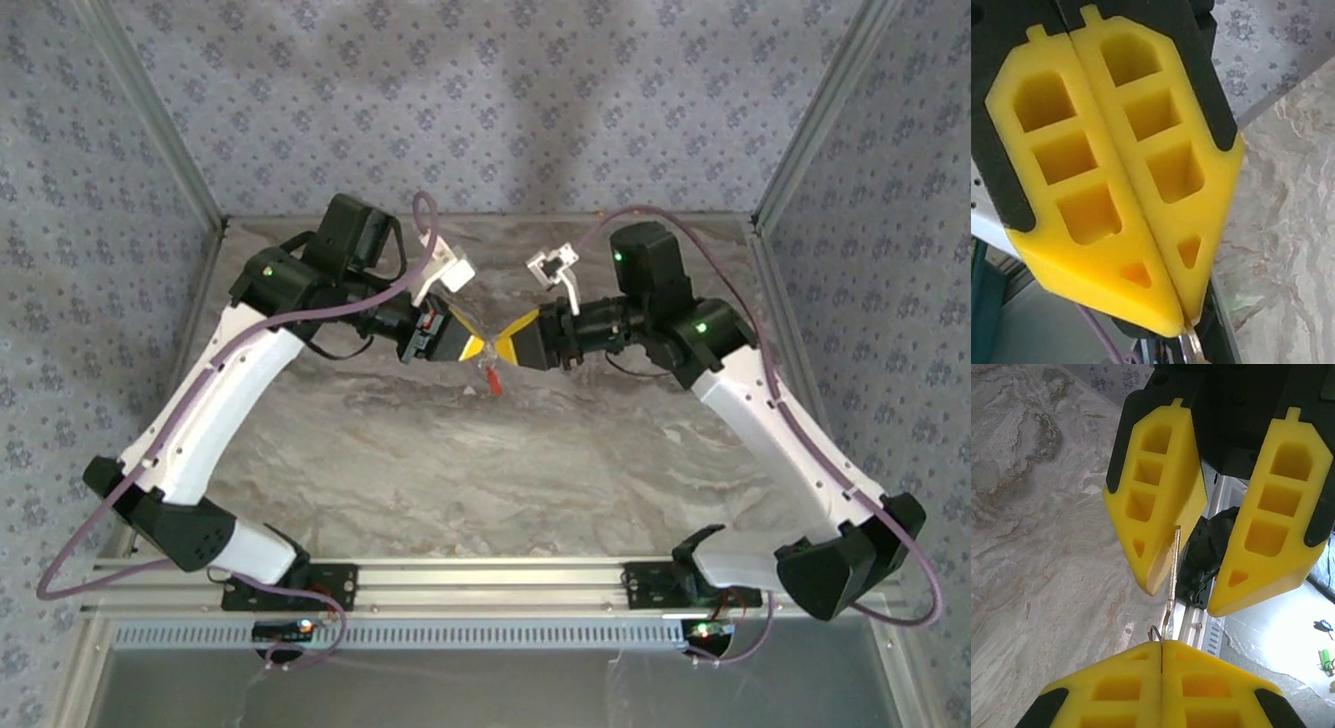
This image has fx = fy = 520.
**dist the surface at (982, 125) to the surface at (1245, 331)? In mm, please. A rough figure will do.**
Approx. 487 mm.

**How far away from the viewer does the surface at (1329, 47) sit? In mm, please. A rough figure will do.**
Approx. 749 mm.

**The surface at (1329, 47) to the surface at (1051, 32), how far? In mm, please. A rough figure will do.**
Approx. 722 mm.

**Work out how far the surface at (1329, 274) is from the camera's viewpoint. In mm, please. A rough figure will do.**
Approx. 502 mm.

**Which sits closer to the camera, the surface at (982, 125) or the surface at (1245, 331), in this frame?**
The surface at (982, 125).

**Range to the surface at (1051, 32)? In mm, please. A rough figure will do.**
Approx. 105 mm.

**Say the depth of the surface at (1112, 164). In mm, please. A rough figure will do.**
Approx. 100 mm.

**Find the depth of the surface at (1023, 266). In mm, please. A rough figure will do.**
Approx. 955 mm.

